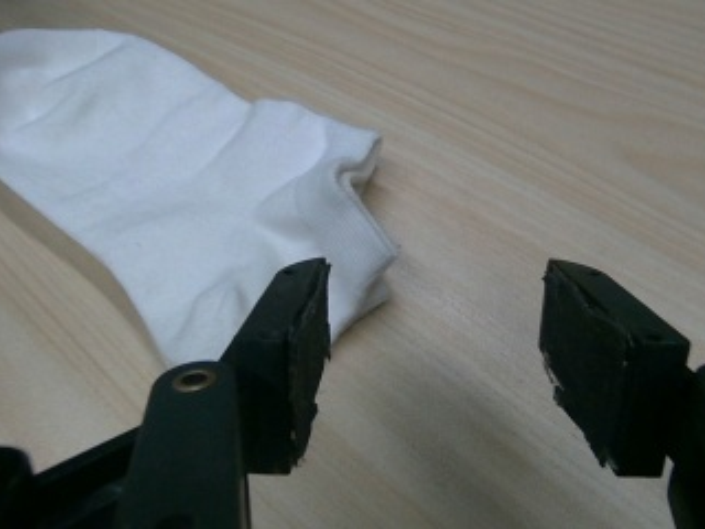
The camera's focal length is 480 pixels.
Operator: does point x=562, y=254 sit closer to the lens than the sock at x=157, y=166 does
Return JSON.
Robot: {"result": true}
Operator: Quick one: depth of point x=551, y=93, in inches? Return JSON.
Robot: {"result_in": 7.2}
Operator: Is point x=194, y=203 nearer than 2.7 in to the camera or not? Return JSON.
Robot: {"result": false}
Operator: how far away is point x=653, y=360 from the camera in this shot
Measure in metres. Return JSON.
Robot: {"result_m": 0.065}
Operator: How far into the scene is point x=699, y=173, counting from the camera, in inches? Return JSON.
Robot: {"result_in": 6.1}
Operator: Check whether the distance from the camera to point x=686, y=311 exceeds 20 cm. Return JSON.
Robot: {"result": false}
